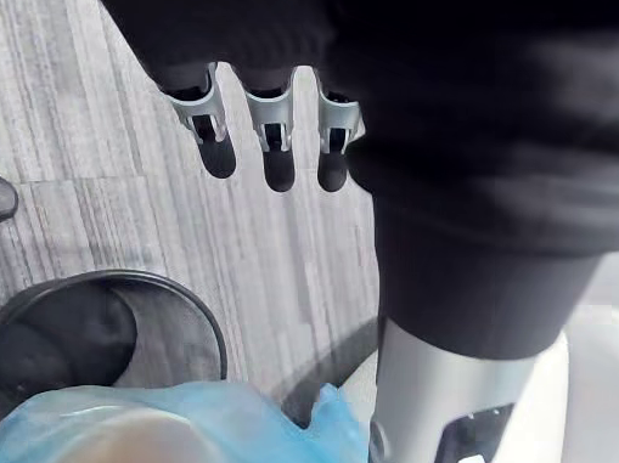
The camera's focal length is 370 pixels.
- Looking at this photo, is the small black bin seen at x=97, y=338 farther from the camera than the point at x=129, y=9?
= Yep
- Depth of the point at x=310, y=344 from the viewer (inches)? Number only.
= 30.8
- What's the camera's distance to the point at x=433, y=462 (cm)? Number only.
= 8.9
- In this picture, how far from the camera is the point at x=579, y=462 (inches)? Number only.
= 30.3
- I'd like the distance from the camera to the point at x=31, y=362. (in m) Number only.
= 0.499
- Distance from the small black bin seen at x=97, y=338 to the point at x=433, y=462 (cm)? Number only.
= 55.7
